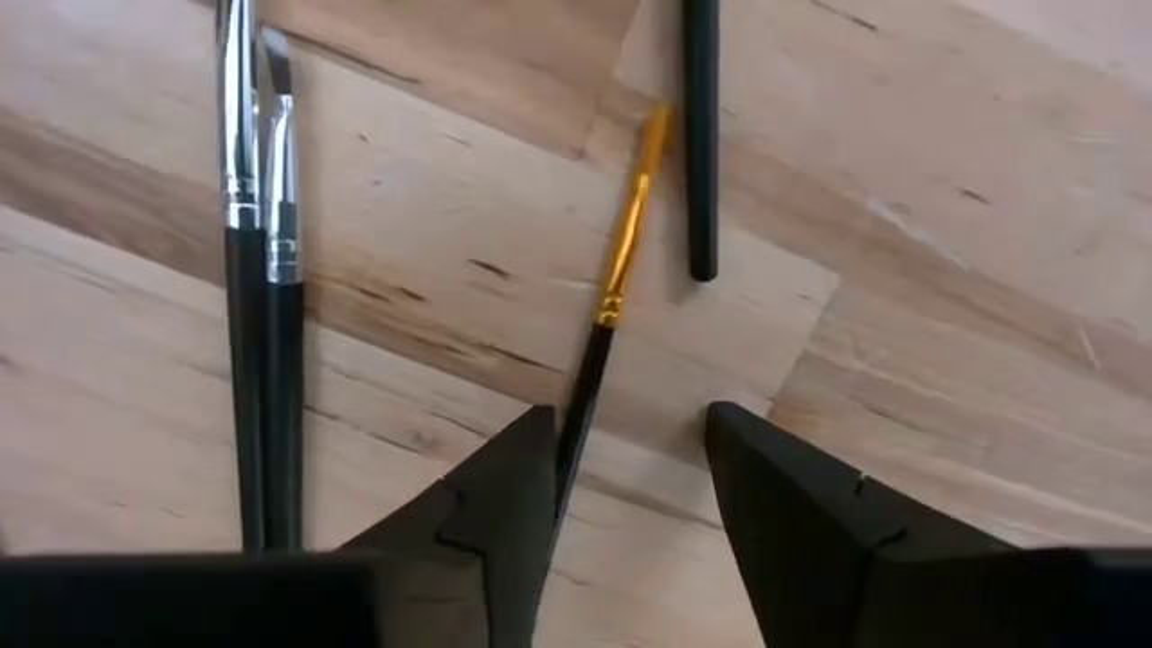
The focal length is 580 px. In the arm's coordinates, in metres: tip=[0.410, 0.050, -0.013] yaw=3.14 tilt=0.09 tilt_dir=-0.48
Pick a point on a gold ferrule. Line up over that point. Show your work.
Gold ferrule: at (629, 234)
Where the gripper would land: (641, 422)
Offset right in the image ~ -0.003 m
Offset up in the image ~ 0.036 m
Image right, in the arm's axes = (cos(yaw), sin(yaw)) = (cos(3.14), sin(3.14)) = (-1.000, 0.002)
Image up, in the arm's axes = (-sin(yaw), cos(yaw)) = (-0.002, -1.000)
Move = offset right * image right + offset up * image up = -0.003 * (-1.000, 0.002) + 0.036 * (-0.002, -1.000) = (0.003, -0.036) m
Goal = tip + move = (0.410, 0.050) + (0.003, -0.036) = (0.413, 0.014) m
Length of the move = sqrt(0.003**2 + (-0.036)**2) = 0.036 m
Lined up before moving (within 0.02 m)? 0.036 >= 0.02, so no
